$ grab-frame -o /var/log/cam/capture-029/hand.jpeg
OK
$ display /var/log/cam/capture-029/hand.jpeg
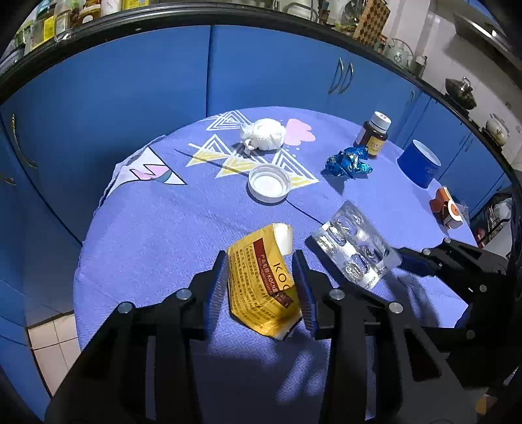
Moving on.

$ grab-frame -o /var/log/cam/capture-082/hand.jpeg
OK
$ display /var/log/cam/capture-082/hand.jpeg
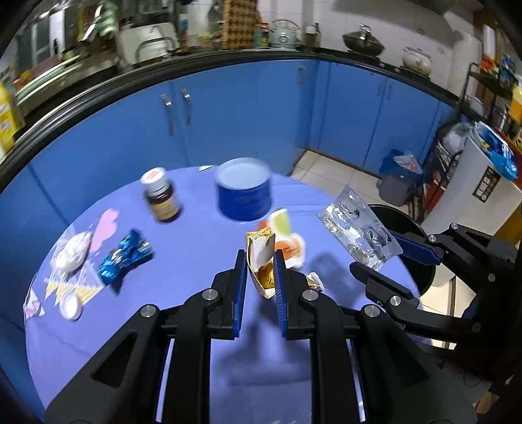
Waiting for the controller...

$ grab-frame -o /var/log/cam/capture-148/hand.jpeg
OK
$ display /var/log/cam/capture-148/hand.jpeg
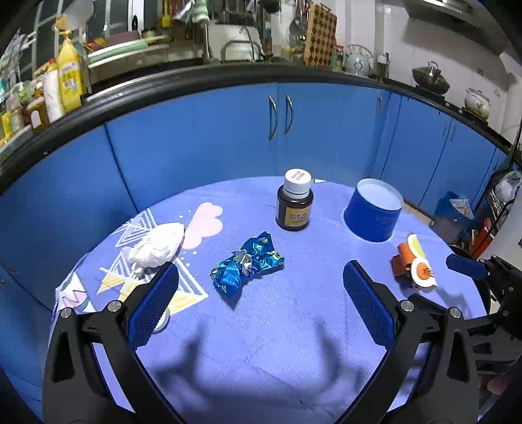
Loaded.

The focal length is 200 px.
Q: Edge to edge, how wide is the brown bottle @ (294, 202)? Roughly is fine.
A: 42 mm
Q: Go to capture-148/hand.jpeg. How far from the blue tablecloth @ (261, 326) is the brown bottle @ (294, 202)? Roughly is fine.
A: 135 mm
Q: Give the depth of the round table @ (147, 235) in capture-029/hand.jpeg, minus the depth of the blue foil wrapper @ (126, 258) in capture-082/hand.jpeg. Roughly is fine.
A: -56 mm
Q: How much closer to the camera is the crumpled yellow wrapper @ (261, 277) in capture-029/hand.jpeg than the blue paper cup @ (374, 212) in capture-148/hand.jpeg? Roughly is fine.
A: 105 mm
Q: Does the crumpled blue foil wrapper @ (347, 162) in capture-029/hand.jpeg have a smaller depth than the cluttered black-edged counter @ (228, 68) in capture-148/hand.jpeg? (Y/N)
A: Y
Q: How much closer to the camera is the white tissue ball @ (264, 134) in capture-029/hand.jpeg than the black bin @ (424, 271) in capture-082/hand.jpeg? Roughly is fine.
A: 99 mm
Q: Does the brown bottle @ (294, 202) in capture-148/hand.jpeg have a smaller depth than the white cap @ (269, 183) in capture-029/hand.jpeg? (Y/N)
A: N
